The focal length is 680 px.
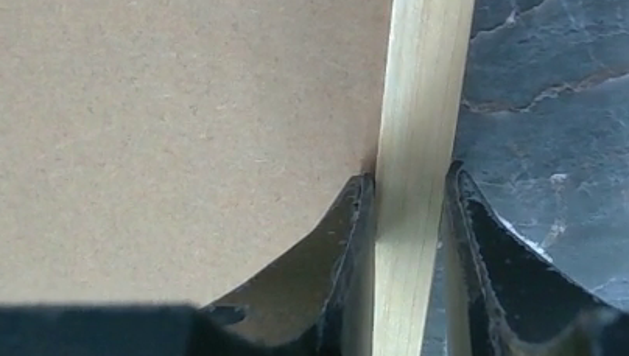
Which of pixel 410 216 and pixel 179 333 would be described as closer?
pixel 179 333

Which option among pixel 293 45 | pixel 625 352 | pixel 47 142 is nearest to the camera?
pixel 625 352

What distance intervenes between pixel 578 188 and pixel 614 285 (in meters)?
0.029

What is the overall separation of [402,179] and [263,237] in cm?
4.2

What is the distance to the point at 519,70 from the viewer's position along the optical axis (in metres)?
0.138

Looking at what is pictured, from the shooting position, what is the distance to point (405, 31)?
0.138 meters

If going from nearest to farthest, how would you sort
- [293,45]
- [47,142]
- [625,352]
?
[625,352], [293,45], [47,142]

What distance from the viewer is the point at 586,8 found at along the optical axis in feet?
0.417

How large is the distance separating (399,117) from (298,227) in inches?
1.66

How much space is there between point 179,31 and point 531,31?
0.253 ft

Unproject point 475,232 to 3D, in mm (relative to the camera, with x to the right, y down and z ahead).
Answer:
(25, 8, 103)

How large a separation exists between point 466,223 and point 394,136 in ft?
0.149

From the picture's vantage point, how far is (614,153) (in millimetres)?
141

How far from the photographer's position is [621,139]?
13.9 centimetres

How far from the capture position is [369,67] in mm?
147

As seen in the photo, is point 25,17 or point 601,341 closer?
point 601,341

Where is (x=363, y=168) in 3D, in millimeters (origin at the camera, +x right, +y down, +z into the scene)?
(12, -2, 160)

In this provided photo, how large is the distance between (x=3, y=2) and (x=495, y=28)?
0.358 feet

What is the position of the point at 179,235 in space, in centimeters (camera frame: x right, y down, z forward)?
(-3.3, 1.4, 18.0)

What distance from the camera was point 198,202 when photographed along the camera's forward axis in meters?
0.175

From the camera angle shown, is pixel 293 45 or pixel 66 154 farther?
pixel 66 154

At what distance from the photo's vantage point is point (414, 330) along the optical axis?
173mm

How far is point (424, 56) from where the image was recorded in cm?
13.8
